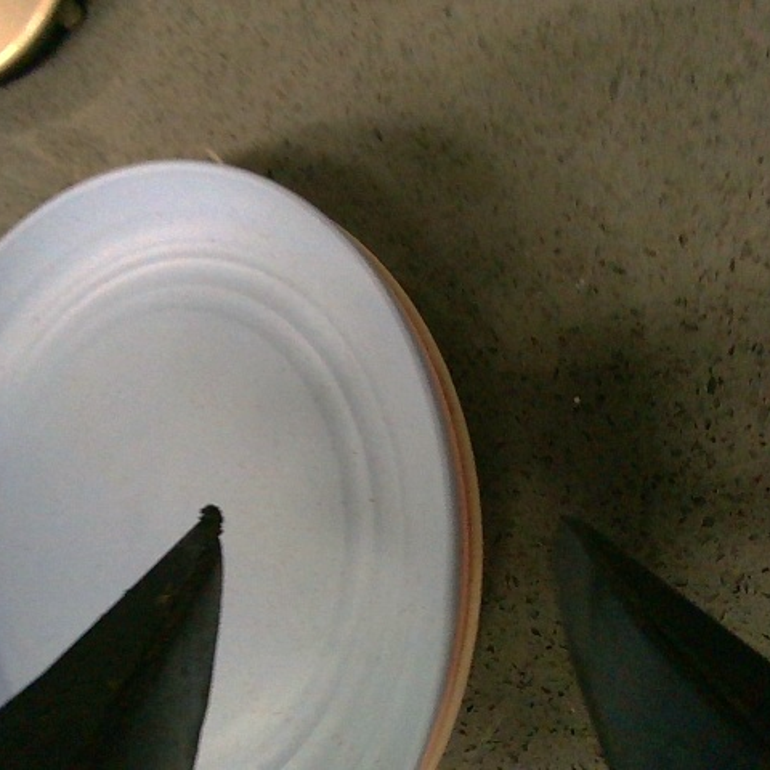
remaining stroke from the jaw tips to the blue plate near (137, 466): 0.094 metres
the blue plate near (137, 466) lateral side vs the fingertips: Left
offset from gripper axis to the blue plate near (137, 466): Left 0.071 metres and down 0.056 metres
